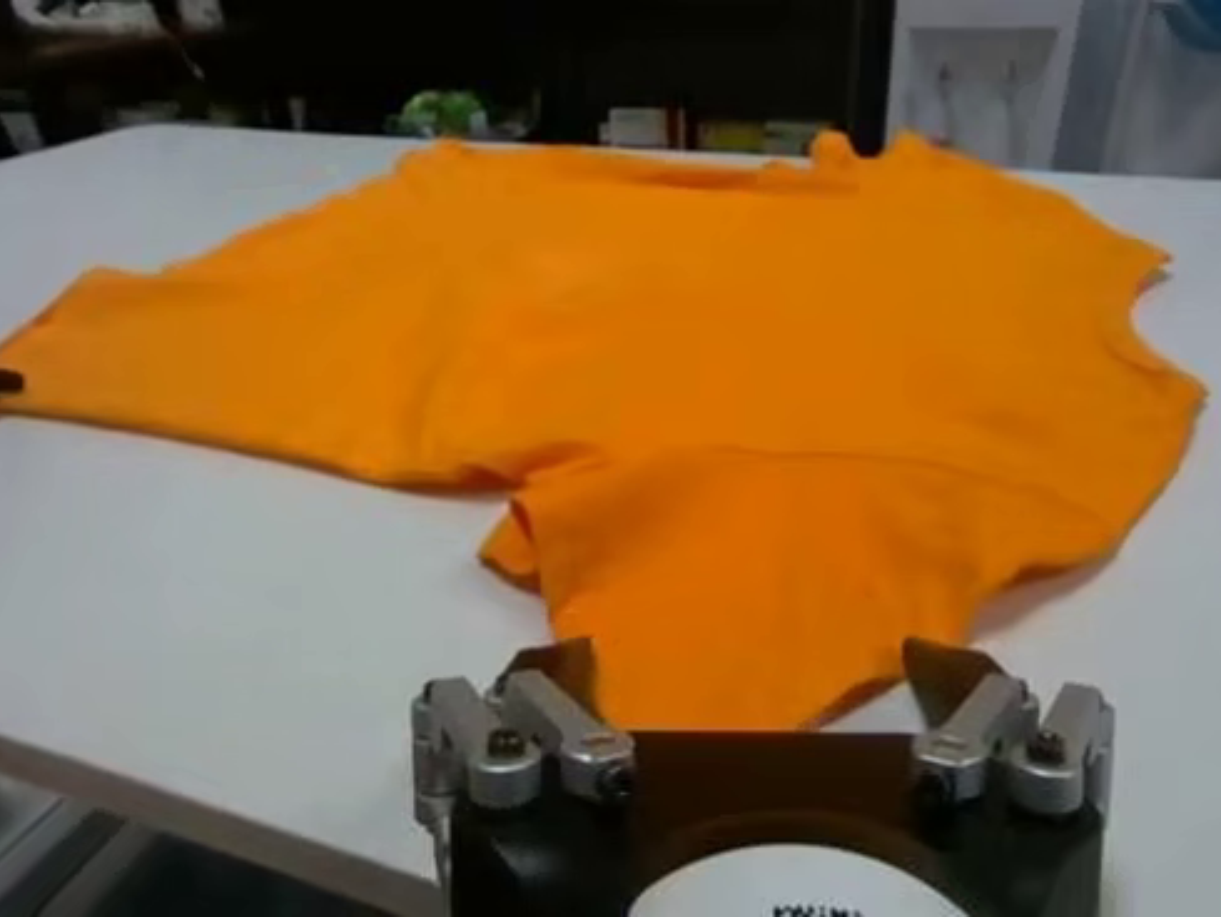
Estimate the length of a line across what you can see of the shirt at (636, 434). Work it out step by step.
Physical size ≈ 38.9 cm
Edges: (211, 443), (1192, 424)
Size in pixels = √((1192 − 211)² + (443 − 424)²) = 981 px
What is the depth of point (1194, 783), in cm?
19.7
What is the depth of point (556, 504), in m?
0.252
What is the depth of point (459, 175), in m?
0.605
